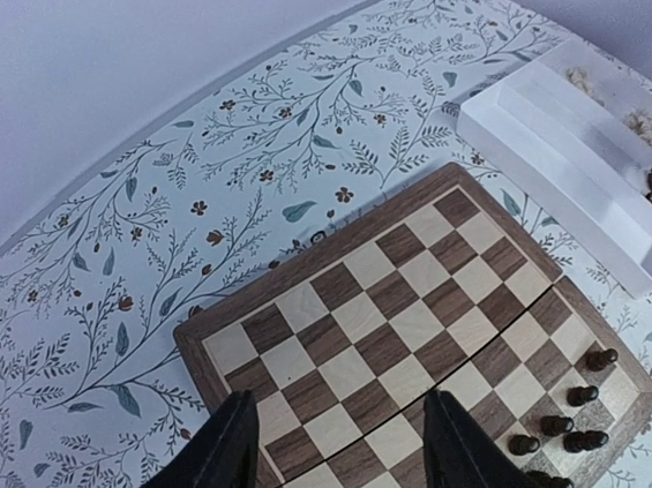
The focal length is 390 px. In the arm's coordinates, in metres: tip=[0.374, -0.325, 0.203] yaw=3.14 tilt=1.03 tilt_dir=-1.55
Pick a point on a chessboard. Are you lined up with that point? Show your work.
Chessboard: at (433, 293)
Where the gripper would land, going straight down: (351, 428)
Error right in the picture: about 0.063 m
Error up in the picture: about 0.097 m
Picture right, in the arm's axes = (cos(yaw), sin(yaw)) = (cos(3.14), sin(3.14)) = (-1.000, 0.002)
Picture up, in the arm's axes = (-sin(yaw), cos(yaw)) = (-0.002, -1.000)
Move = error right * picture right + error up * picture up = 0.063 * (-1.000, 0.002) + 0.097 * (-0.002, -1.000) = (-0.063, -0.097) m
Target = tip + move = (0.374, -0.325) + (-0.063, -0.097) = (0.311, -0.422) m
Length of the move = sqrt((-0.063)^2 + (-0.097)^2) = 0.116 m
Lined up (within 0.02 m)? 0.116 >= 0.02, so no
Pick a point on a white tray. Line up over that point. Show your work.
White tray: at (567, 149)
Where the gripper would land, going straight down: (351, 428)
Error right in the picture: about 0.238 m
Error up in the picture: about 0.251 m
Picture right, in the arm's axes = (cos(yaw), sin(yaw)) = (cos(3.14), sin(3.14)) = (-1.000, 0.002)
Picture up, in the arm's axes = (-sin(yaw), cos(yaw)) = (-0.002, -1.000)
Move = error right * picture right + error up * picture up = 0.238 * (-1.000, 0.002) + 0.251 * (-0.002, -1.000) = (-0.239, -0.251) m
Target = tip + move = (0.374, -0.325) + (-0.239, -0.251) = (0.135, -0.576) m
Length of the move = sqrt((-0.239)^2 + (-0.251)^2) = 0.347 m
Lined up before moving (within 0.02 m)? 0.347 >= 0.02, so no
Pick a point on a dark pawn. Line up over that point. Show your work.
Dark pawn: at (579, 395)
Where the gripper would land, going straight down: (351, 428)
Error right in the picture: about 0.163 m
Error up in the picture: about 0.004 m
Picture right, in the arm's axes = (cos(yaw), sin(yaw)) = (cos(3.14), sin(3.14)) = (-1.000, 0.002)
Picture up, in the arm's axes = (-sin(yaw), cos(yaw)) = (-0.002, -1.000)
Move = error right * picture right + error up * picture up = 0.163 * (-1.000, 0.002) + 0.004 * (-0.002, -1.000) = (-0.163, -0.004) m
Target = tip + move = (0.374, -0.325) + (-0.163, -0.004) = (0.211, -0.329) m
Length of the move = sqrt((-0.163)^2 + (-0.004)^2) = 0.163 m
Lined up before moving (within 0.02 m)? 0.163 >= 0.02, so no
